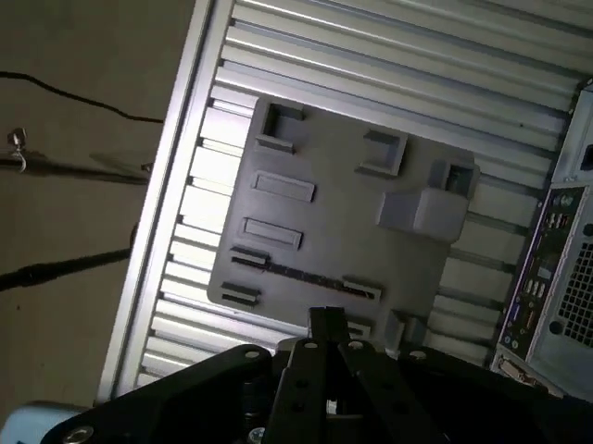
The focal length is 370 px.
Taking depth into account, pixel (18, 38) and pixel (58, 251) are 68 centimetres apart.
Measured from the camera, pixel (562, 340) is 28 centimetres away.
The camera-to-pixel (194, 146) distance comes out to 36 centimetres.
